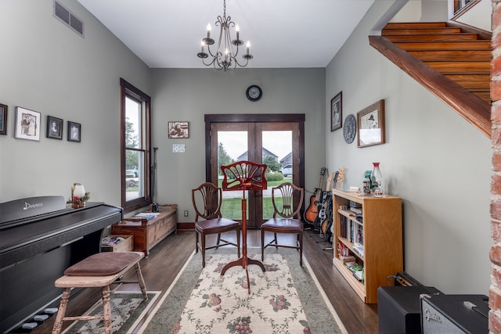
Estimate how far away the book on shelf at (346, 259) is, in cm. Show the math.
Edges: (339, 259), (355, 258)
Actual span ≈ 18.3 cm
Apparent span = sqrt((355 - 339)^2 + (259 - 258)^2) = 16 px
Focal length ≈ 230 px
Depth = focal length * actual span / apparent span = 230 * 18.3 / 16 = 263.1 cm
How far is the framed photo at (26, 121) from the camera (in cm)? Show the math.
Edges: (27, 108), (27, 140)
Actual span ≈ 27.4 cm
Apparent span = 140 - 108 = 32 px
Depth = focal length * actual span / apparent span = 230 * 27.4 / 32 = 196.9 cm
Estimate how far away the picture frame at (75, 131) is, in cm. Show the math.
Edges: (74, 121), (74, 142)
Actual span ≈ 22.6 cm
Apparent span = 142 - 121 = 21 px
Depth = focal length * actual span / apparent span = 230 * 22.6 / 21 = 247.5 cm
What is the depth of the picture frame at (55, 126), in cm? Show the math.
Edges: (54, 116), (54, 139)
Actual span ≈ 22.2 cm
Apparent span = 139 - 116 = 23 px
Depth = focal length * actual span / apparent span = 230 * 22.2 / 23 = 222.0 cm
